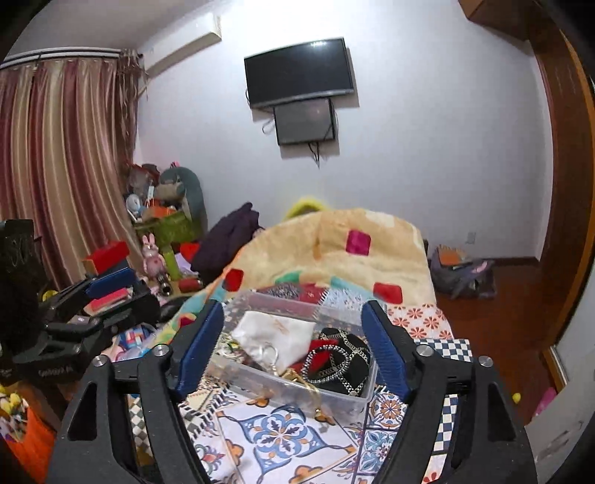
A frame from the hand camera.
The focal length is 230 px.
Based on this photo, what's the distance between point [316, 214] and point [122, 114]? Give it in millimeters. 2131 mm
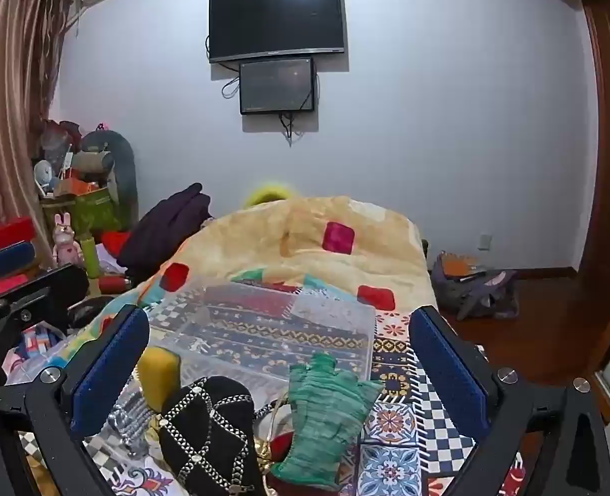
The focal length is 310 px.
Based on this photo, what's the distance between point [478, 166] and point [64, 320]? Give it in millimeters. 1986 mm
